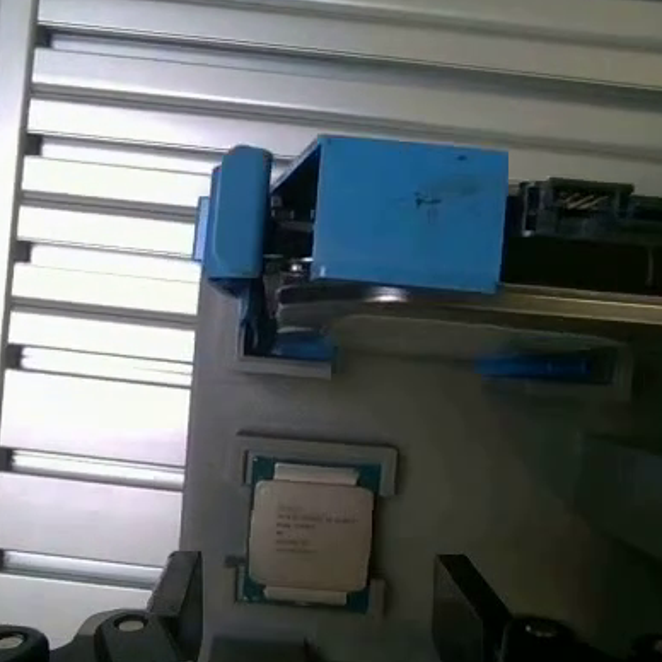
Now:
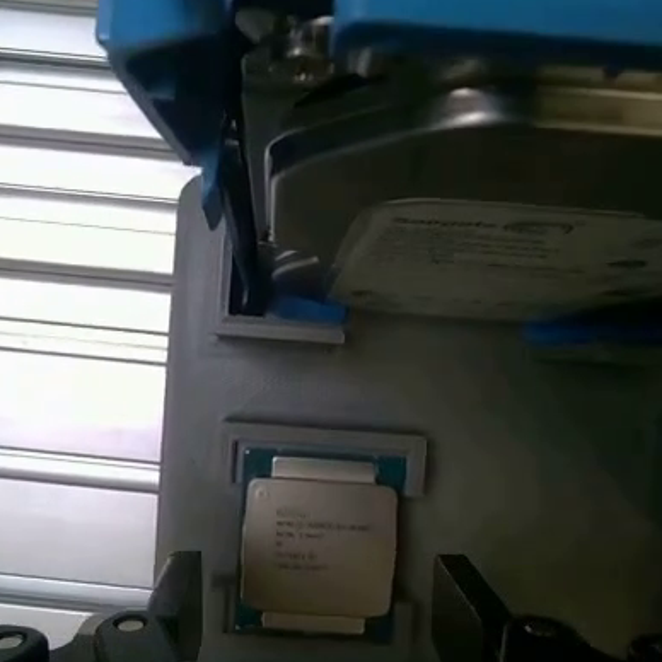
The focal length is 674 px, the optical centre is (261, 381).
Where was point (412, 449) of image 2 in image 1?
[385, 459]
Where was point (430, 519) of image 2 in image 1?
[400, 514]
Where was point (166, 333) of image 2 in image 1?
[191, 363]
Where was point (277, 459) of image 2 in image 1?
[278, 465]
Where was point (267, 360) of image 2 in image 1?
[271, 386]
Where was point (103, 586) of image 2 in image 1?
[137, 566]
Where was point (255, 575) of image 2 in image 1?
[259, 557]
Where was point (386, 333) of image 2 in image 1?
[366, 366]
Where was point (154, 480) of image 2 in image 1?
[180, 481]
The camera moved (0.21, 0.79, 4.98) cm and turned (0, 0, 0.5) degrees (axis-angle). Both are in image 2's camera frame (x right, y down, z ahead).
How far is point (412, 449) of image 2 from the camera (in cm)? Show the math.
Same point in image 1: (385, 459)
Lens distortion: small
Corrected for the turn = (385, 459) rotated by (0, 0, -0.5) degrees = (386, 458)
Shift in x = 386 - 412 = -26 px
Pixels from centre = 386 - 261 = 125 px
Depth = (focal length * move right - pixels from centre * move ahead) / shift = (674 * 0.21 - 125 * 4.98) / (-26) = (141.54 - 622.5) / (-26) = -480.96 / (-26) = 18.5 cm
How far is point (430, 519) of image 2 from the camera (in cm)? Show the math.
Same point in image 1: (400, 514)
Lens distortion: small
Corrected for the turn = (400, 514) rotated by (0, 0, -0.5) degrees = (401, 513)
Shift in x = 401 - 430 = -29 px
Pixels from centre = 401 - 261 = 140 px
Depth = (focal length * move right - pixels from centre * move ahead) / shift = (674 * 0.21 - 140 * 4.98) / (-29) = (141.54 - 697.2) / (-29) = -555.66 / (-29) = 19.2 cm
